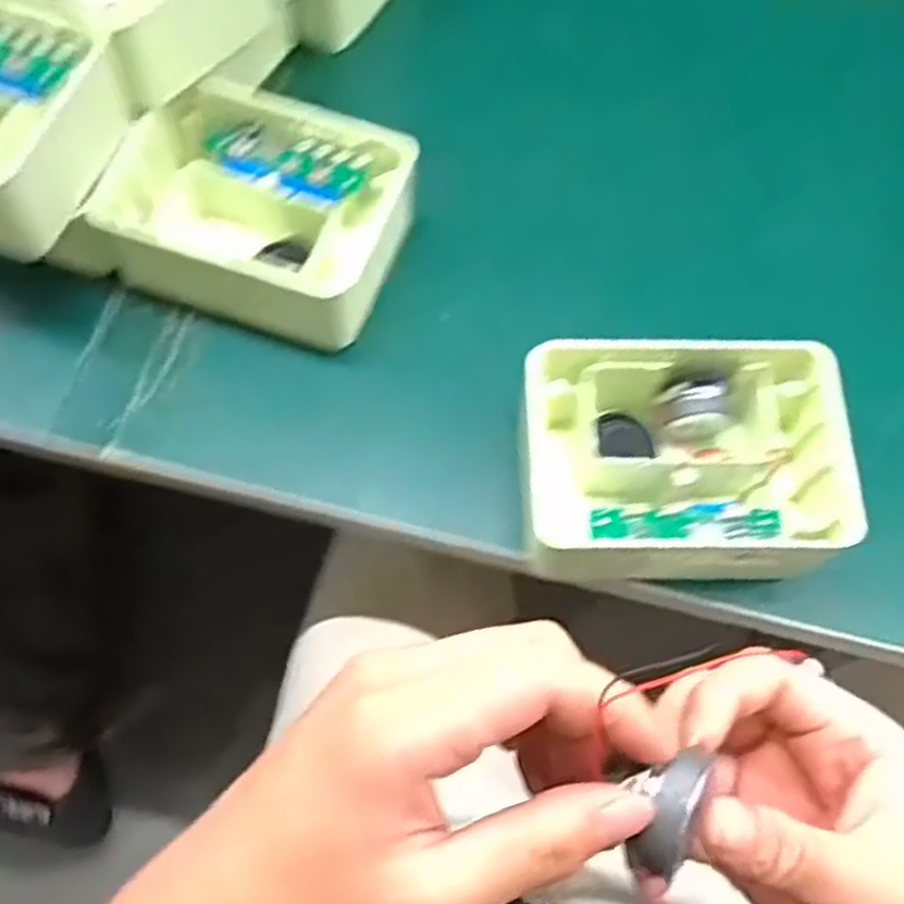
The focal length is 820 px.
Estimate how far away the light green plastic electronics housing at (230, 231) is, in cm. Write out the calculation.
Edges: (111, 163), (396, 259)
Physical span ≈ 16.1 cm
Span in pixels = √((396 − 111)² + (259 − 163)²) = 301 px
Depth = focal length × physical span ÷ span in pixels = 820 × 16.1 ÷ 301 = 43.9 cm
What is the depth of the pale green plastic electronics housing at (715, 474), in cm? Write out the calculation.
Edges: (520, 459), (857, 461)
Physical span ≈ 16.2 cm
Span in pixels = √((857 − 520)² + (461 − 459)²) = 337 px
Depth = focal length × physical span ÷ span in pixels = 820 × 16.2 ÷ 337 = 39.4 cm
